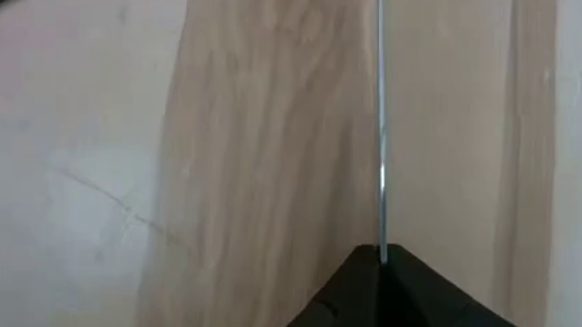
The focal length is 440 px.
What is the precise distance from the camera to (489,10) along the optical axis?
0.128m

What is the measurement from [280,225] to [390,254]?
0.100 ft

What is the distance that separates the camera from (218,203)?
0.371 feet

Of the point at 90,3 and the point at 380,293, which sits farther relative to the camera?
the point at 90,3

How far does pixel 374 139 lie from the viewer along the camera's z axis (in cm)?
11.8

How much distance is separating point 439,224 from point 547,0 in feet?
0.257

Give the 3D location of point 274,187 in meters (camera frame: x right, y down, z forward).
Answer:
(-0.004, 0.006, 0.115)

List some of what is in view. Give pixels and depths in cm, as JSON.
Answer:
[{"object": "knife", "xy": [380, 104], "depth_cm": 12.0}]

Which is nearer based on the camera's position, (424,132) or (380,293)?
(380,293)

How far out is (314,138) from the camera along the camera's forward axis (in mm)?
118

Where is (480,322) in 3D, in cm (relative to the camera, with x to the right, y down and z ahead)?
(2.9, 2.4, 6.3)

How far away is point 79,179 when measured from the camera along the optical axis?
113 mm

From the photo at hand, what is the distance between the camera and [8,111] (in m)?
0.115

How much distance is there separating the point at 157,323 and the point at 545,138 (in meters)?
0.116

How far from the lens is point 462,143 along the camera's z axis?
0.119m

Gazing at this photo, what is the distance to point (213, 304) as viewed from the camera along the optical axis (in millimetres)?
108

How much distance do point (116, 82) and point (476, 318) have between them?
0.329 ft
